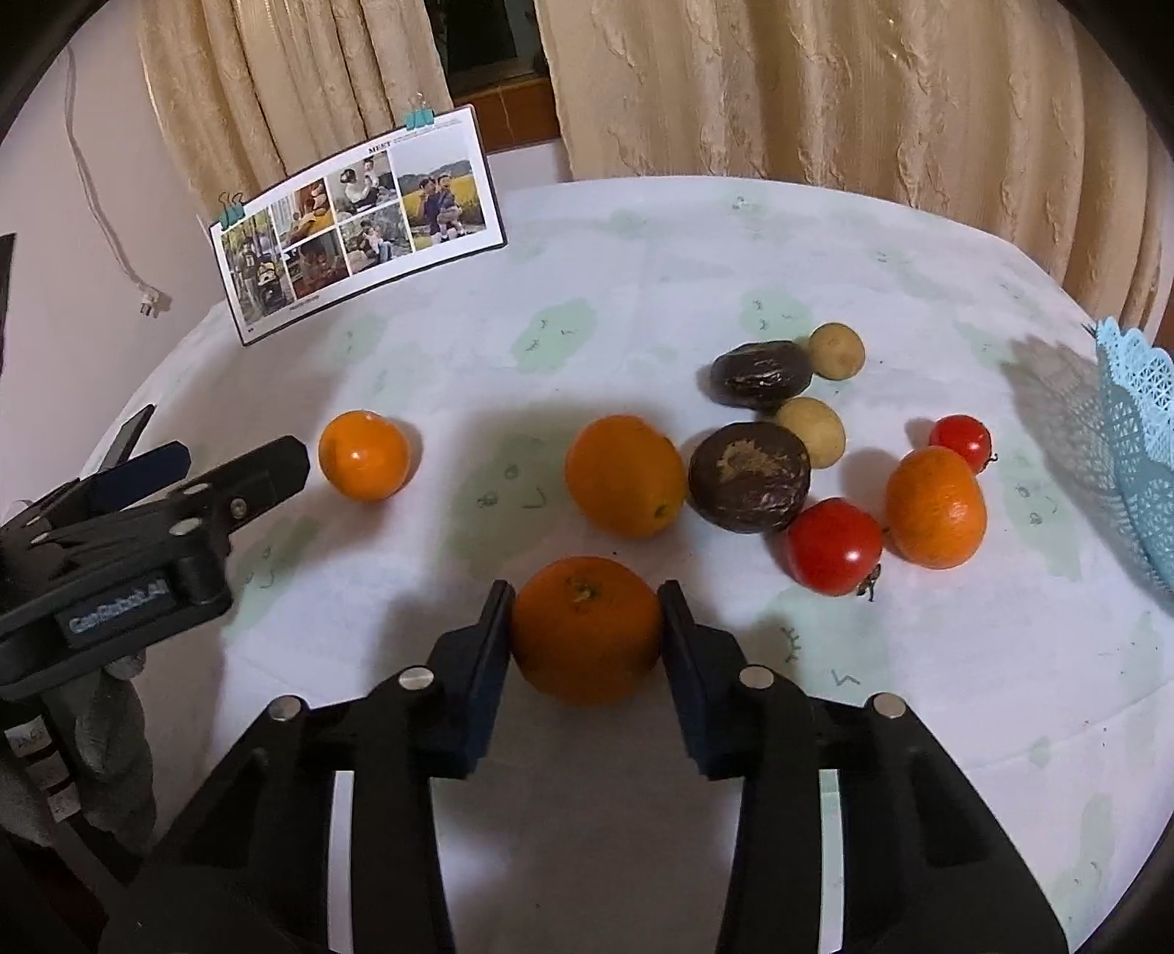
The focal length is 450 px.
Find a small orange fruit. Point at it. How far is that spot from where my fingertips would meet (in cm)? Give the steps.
Where the fingertips would meet: at (586, 605), depth ≈ 12.9 cm
Small orange fruit: at (585, 627), depth ≈ 9.6 cm
Forward = object depth − fingertip depth = 9.6 − 12.9 = -3.3 cm
Right of the fingertips ≈ 0.0 cm
Down from the fingertips ≈ -0.4 cm
Straight-line distance = √(forward² + right² + down²) = √((-3.3)² + 0.0² + (-0.4)²) = 3.3 cm
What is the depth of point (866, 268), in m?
0.250
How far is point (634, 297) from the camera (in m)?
0.252
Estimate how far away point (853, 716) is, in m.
0.067
